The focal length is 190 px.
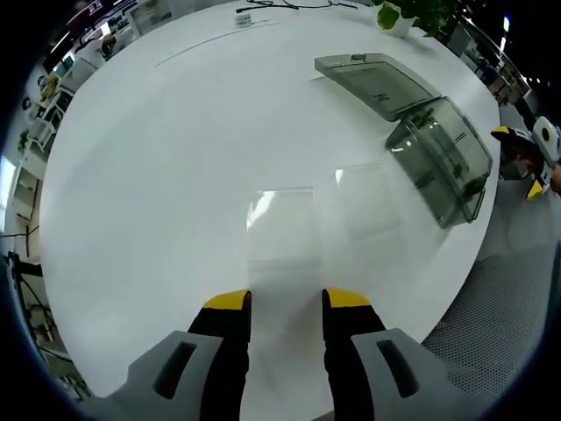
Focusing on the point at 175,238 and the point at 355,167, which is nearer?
the point at 175,238

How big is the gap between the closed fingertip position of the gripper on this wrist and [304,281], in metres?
0.018

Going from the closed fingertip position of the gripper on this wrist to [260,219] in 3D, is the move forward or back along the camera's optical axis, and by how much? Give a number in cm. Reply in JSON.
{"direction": "forward", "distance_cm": 2.5}

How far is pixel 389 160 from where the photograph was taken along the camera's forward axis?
0.161 meters

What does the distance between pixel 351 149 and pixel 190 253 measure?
17.0cm

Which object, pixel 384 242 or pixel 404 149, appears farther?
pixel 404 149

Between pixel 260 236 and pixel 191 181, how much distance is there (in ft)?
0.259

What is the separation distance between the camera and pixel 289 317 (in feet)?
0.395

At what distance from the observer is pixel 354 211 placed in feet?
0.476

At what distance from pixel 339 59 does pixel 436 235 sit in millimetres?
235

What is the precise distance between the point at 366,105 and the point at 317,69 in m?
0.073

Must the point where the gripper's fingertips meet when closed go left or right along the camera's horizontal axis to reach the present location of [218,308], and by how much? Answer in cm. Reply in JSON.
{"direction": "left", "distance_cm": 3.9}

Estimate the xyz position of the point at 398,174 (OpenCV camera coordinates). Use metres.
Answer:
(0.113, -0.035, 0.157)

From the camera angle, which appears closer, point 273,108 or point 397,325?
point 397,325

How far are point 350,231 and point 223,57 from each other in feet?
1.002

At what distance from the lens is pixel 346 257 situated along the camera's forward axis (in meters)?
0.135

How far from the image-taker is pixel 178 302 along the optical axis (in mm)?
118

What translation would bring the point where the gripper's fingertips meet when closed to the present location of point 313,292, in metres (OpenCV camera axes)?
(0.018, 0.003, 0.011)

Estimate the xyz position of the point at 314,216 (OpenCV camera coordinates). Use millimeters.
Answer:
(23, 5, 143)

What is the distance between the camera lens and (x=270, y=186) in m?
0.148

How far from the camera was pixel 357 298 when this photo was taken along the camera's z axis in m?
0.090

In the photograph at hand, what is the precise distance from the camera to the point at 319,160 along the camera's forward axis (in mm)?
157

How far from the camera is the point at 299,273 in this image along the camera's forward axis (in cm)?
13.0

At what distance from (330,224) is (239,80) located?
204mm

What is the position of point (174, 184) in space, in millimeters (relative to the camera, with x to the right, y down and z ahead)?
(-99, -23, 145)
